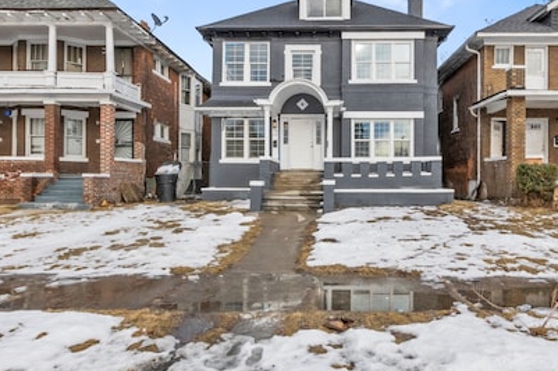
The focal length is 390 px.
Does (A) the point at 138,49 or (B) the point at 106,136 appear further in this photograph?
(A) the point at 138,49

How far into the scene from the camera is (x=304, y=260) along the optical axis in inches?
275

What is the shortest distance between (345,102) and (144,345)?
13.8 metres

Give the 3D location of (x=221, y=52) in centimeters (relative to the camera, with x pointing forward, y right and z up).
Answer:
(1668, -235, 571)

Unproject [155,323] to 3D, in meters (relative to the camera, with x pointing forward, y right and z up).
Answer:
(4.37, -1.28, -1.45)

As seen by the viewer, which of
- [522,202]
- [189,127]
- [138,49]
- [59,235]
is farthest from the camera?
[189,127]

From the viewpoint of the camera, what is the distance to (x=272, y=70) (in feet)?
54.1

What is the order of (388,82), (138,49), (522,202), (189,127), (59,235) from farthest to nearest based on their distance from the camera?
(189,127) > (138,49) > (388,82) > (522,202) > (59,235)

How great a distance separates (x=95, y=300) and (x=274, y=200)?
8.39 m

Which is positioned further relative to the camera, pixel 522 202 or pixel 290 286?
pixel 522 202

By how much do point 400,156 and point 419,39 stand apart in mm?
4966

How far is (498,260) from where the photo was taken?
21.0 feet

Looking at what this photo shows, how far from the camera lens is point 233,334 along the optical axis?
4.05 m

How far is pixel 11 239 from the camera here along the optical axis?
9.37 meters

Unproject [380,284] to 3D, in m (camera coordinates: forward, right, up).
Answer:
(5.57, 1.48, -1.41)

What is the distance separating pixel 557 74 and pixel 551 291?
50.0 feet

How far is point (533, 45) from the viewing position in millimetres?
15862

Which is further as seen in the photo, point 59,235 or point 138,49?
point 138,49

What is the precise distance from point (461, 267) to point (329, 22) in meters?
13.1

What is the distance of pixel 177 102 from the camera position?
23796 mm

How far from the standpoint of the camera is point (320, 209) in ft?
42.7

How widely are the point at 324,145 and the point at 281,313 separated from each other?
39.8 feet

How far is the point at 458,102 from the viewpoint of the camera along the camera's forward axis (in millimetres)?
19270
